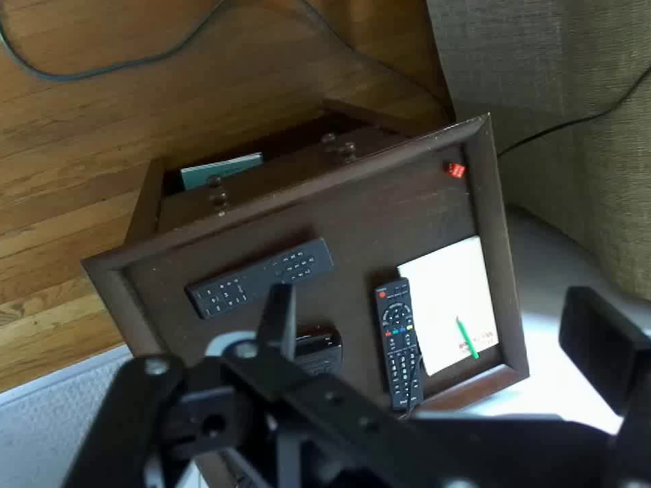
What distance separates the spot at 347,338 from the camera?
69.1 centimetres.
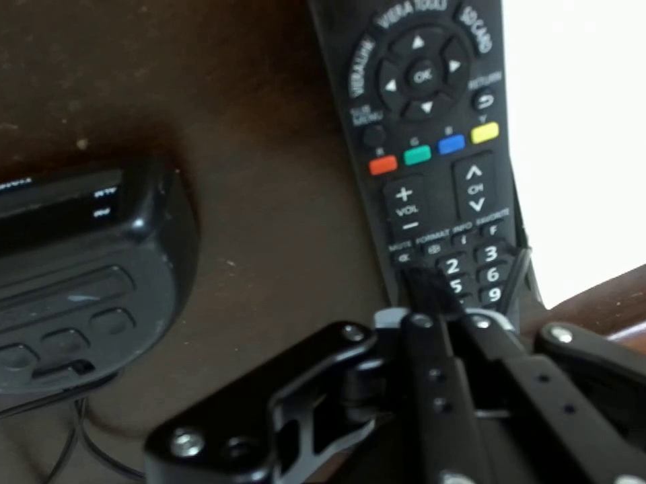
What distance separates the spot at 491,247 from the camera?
17.2 centimetres.
